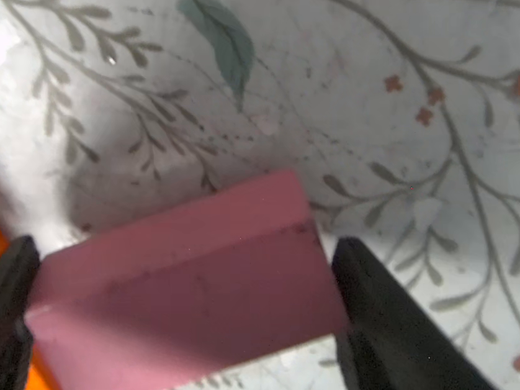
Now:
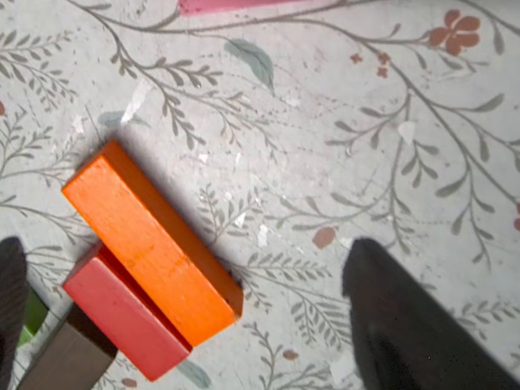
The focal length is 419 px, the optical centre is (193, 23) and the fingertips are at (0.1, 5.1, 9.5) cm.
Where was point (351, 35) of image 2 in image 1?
[399, 44]
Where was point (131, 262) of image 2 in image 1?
out of view
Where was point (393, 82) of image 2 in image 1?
[434, 136]
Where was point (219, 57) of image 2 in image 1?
[163, 19]
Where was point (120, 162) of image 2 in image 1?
out of view
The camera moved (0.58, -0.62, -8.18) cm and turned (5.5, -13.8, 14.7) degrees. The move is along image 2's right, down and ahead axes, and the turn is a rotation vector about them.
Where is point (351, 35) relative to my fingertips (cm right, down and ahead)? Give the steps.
Same point in image 1: (399, 44)
Lens distortion: small
Without the rotation = (399, 44) rotated by (-5.5, 13.8, -14.7) degrees = (548, 14)
Parallax in x = 548 - 351 = 197 px
Pixels from centre = 548 - 193 = 355 px
Depth = (focal length * move right - pixels from centre * move ahead) / parallax = (419 * 0.58 - 355 * (-8.18)) / 197 = (243.02 - (-2903.9)) / 197 = 3146.92 / 197 = 16.0 cm
Right of the camera = (x - centre x) * depth / focal length = (351 - 193) * 16.0 / 419 = 6.0 cm
Down from the camera = (y - centre y) * depth / focal length = (35 - 23) * 16.0 / 419 = 0.5 cm
From the fingertips = (right, down, depth) - fingertips = (6.0, 0.5, 16.0) - (0.1, 5.1, 9.5) = (5.9, -4.6, 6.5) cm
If I closed now, would that point be between the fingertips? no
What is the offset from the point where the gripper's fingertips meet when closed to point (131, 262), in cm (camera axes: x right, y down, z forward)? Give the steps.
Same point in image 1: out of view, so can't triangulate
Estimated depth: about 18.5 cm
Right of the camera: about -2.7 cm
Down from the camera: about 9.8 cm
From the fingertips = (right, down, depth) - fingertips = (-2.7, 9.8, 18.5) - (0.1, 5.1, 9.5) = (-2.8, 4.7, 9.0) cm
If I closed now, would that point be between the fingertips? no
